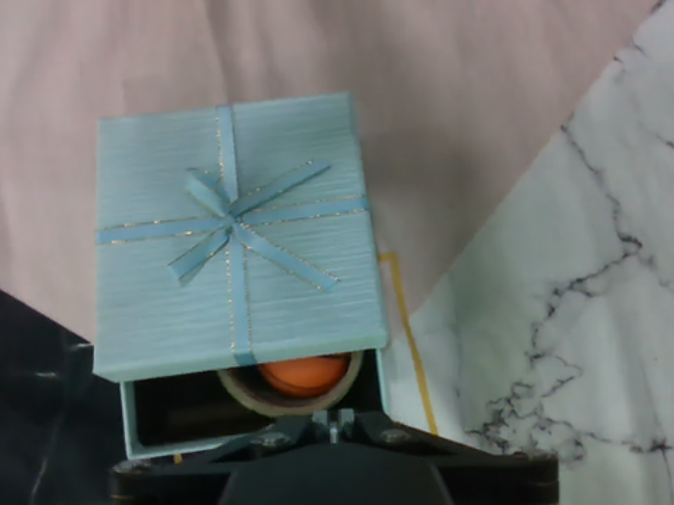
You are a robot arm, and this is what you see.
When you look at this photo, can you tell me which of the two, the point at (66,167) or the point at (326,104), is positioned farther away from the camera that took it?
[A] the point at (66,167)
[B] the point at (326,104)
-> [A] the point at (66,167)
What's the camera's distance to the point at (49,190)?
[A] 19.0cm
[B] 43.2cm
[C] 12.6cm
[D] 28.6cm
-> [B] 43.2cm
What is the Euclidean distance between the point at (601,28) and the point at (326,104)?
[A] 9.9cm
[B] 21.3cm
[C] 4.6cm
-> [B] 21.3cm
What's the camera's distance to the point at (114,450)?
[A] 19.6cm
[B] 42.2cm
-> [B] 42.2cm
